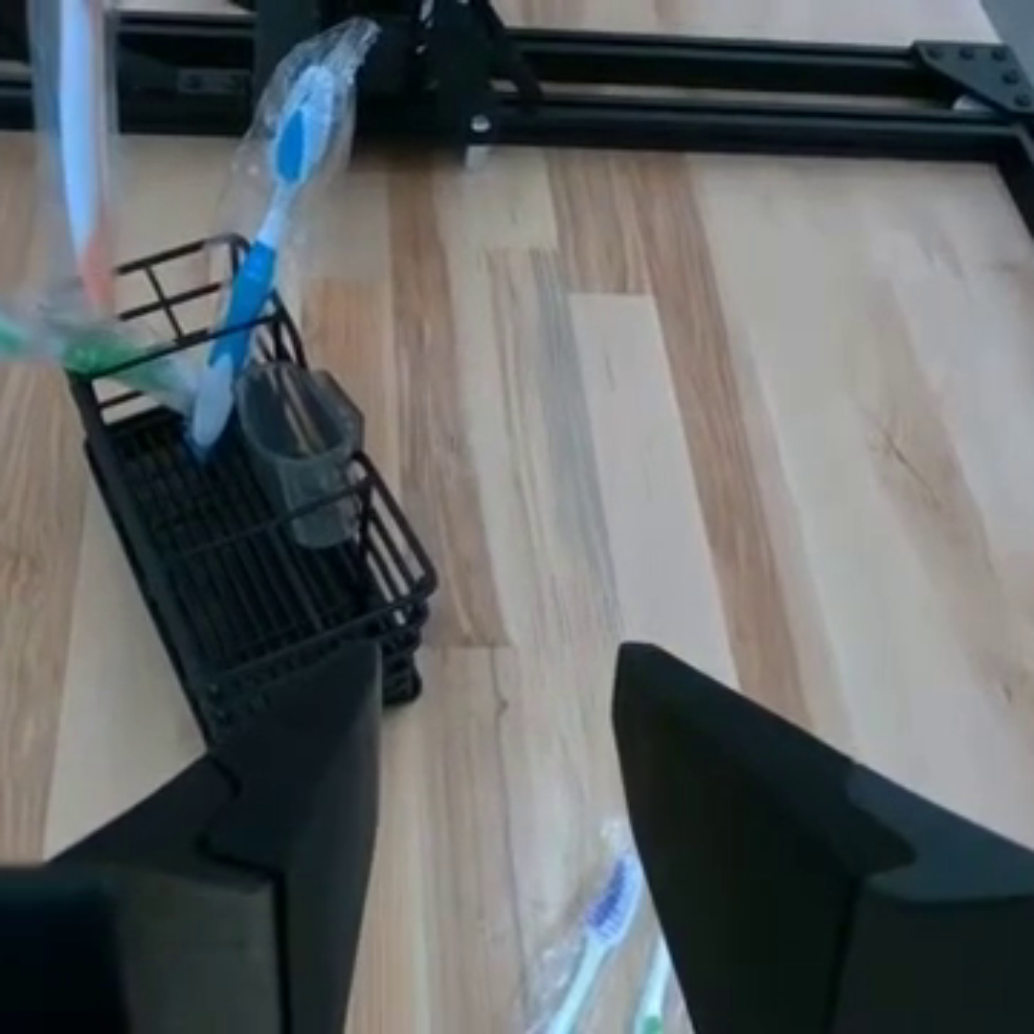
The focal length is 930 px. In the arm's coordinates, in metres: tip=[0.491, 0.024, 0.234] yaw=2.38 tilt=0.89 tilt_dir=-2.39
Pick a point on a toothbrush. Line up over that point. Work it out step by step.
Toothbrush: at (300, 147)
Going straight down, the gripper lands at: (383, 931)
Error right in the image ≈ -0.036 m
Error up in the image ≈ 0.171 m
Image right, in the arm's axes = (cos(yaw), sin(yaw)) = (cos(2.38), sin(2.38)) = (-0.724, 0.690)
Image up, in the arm's axes = (-sin(yaw), cos(yaw)) = (-0.690, -0.724)
Move = error right × image right + error up × image up = -0.036 × (-0.724, 0.690) + 0.171 × (-0.690, -0.724) = (-0.092, -0.149) m
New position = tip + move = (0.491, 0.024) + (-0.092, -0.149) = (0.399, -0.125) m
Length of the move = √((-0.092)² + (-0.149)²) = 0.175 m
Lined up already (within 0.02 m)? 0.175 ≥ 0.02, so no
